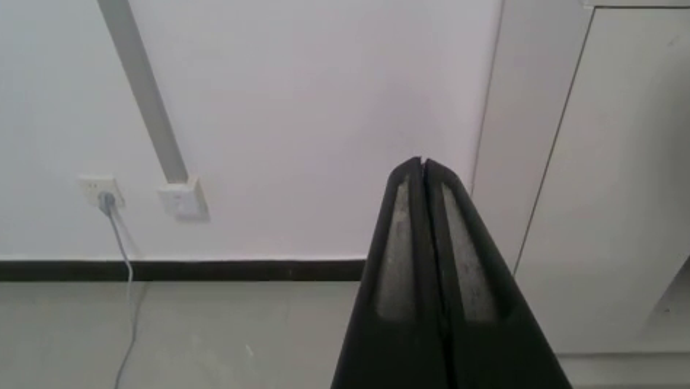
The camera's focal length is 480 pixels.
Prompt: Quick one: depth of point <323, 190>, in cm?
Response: roughly 105.3 centimetres

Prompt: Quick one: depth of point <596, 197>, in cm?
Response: roughly 61.8 centimetres

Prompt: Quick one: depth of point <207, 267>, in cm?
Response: roughly 123.3 centimetres

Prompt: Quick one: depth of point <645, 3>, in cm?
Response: roughly 43.6 centimetres

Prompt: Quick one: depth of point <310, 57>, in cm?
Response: roughly 84.3 centimetres

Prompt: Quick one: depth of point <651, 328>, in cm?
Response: roughly 95.1 centimetres

